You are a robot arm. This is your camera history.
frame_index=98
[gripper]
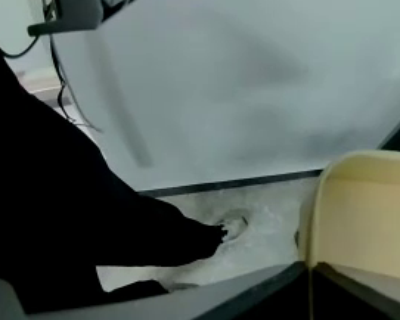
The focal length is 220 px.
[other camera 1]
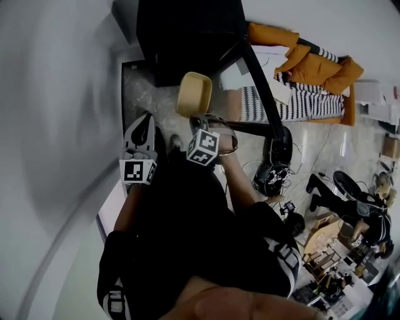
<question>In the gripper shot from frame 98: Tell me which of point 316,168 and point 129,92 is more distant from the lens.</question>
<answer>Point 316,168, I'd say.</answer>
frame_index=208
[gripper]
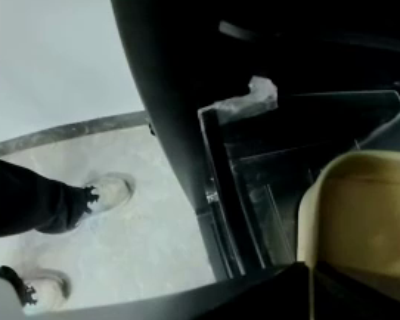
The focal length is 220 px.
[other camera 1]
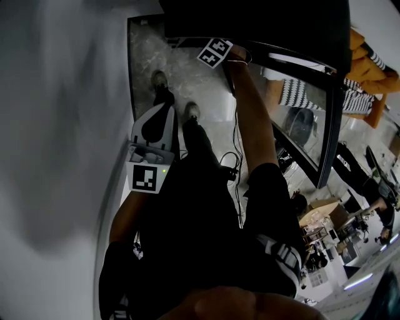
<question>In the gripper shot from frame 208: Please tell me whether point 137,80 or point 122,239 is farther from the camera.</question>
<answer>Point 122,239 lies farther out.</answer>
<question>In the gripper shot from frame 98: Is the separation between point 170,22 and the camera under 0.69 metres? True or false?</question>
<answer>true</answer>
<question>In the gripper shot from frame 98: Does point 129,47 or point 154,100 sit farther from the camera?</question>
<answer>Point 154,100, by depth.</answer>
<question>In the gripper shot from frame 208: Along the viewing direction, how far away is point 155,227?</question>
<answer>The depth is 0.740 metres.</answer>
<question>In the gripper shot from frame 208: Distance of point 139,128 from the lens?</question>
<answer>Approximately 0.848 metres.</answer>
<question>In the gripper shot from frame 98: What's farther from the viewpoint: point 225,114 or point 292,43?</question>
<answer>Point 225,114 is further away.</answer>
